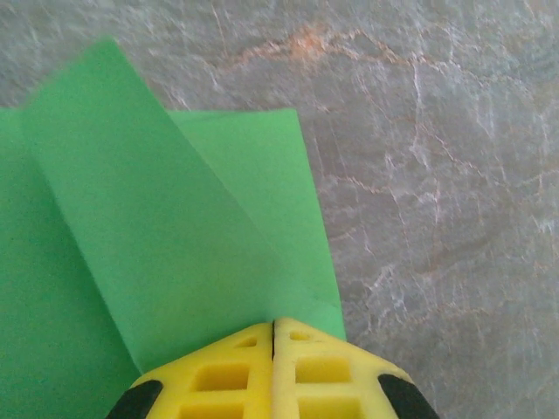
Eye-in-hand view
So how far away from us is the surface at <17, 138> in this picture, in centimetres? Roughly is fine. 7 centimetres.
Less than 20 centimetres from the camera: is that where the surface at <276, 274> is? Yes.
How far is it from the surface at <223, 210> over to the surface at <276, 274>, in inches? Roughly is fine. 1 inch.
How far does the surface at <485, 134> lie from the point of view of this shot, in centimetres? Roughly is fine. 18 centimetres.
